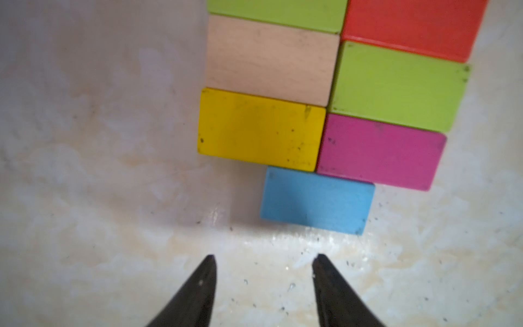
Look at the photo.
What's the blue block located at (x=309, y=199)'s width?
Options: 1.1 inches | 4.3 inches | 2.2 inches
1.1 inches
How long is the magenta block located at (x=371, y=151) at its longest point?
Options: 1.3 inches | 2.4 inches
2.4 inches
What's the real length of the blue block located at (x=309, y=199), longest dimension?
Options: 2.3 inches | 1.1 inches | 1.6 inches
2.3 inches
